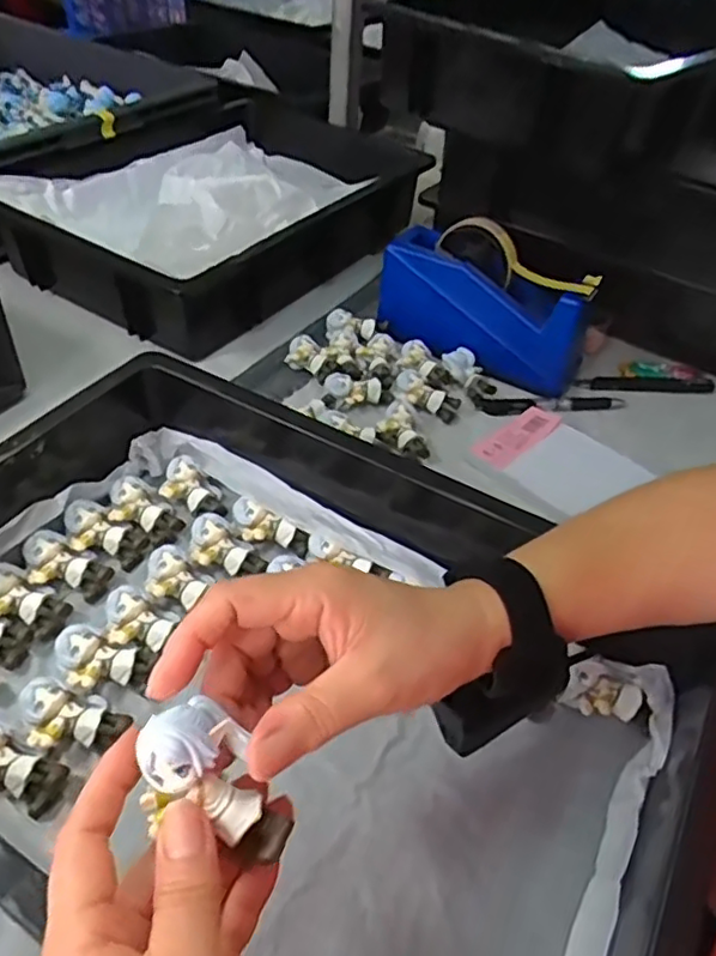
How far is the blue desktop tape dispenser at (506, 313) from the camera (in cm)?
63.8
